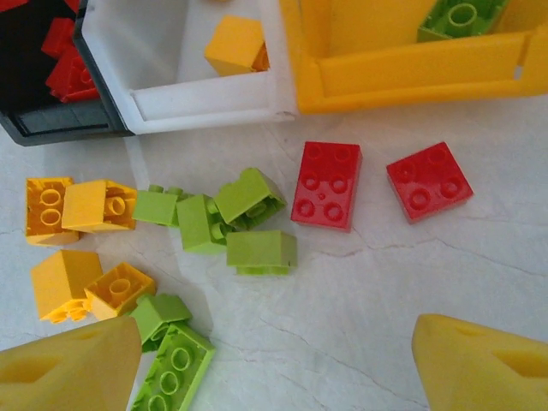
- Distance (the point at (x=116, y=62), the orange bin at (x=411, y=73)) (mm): 171
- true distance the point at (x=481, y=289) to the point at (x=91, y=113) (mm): 268
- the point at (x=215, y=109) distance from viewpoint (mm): 204
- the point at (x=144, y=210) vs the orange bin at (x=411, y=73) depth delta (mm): 51
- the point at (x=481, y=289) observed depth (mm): 168
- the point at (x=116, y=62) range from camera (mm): 206
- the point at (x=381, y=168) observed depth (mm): 199
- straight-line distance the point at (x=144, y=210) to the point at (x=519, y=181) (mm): 214
